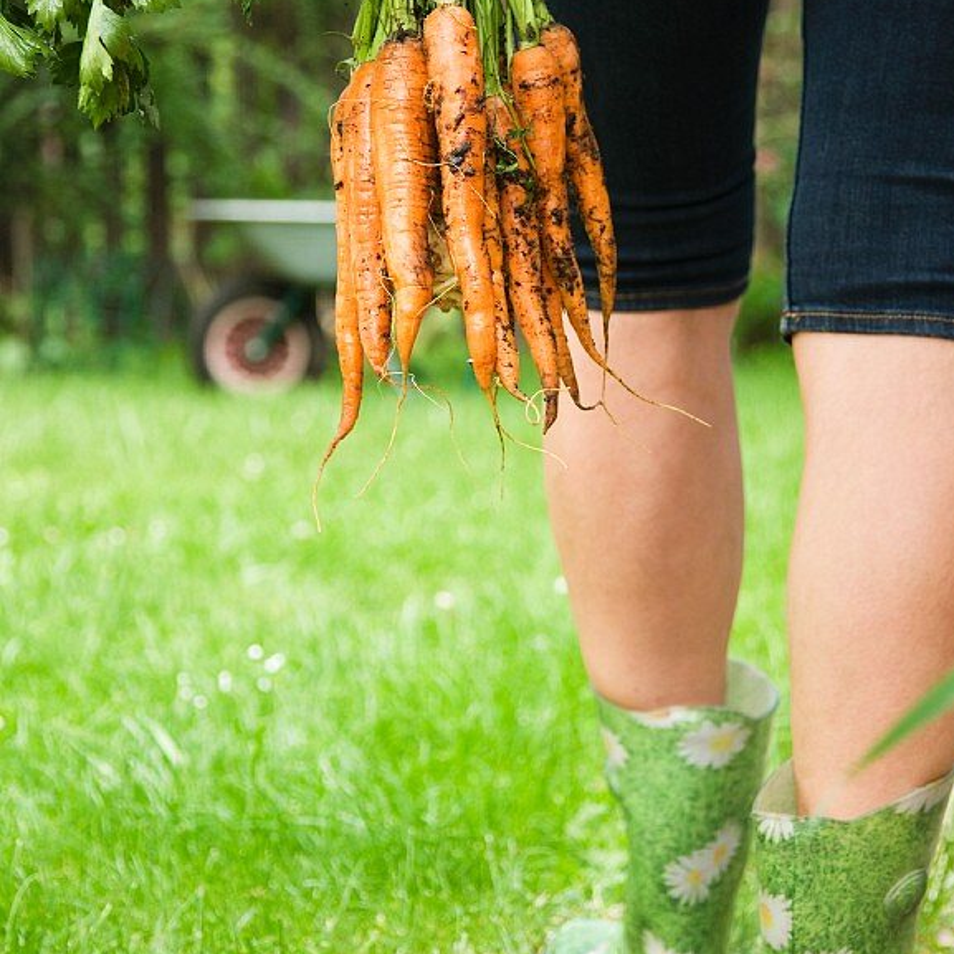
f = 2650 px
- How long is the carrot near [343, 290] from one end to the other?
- approximately 0.6 ft
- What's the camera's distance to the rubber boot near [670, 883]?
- approximately 4.5 ft
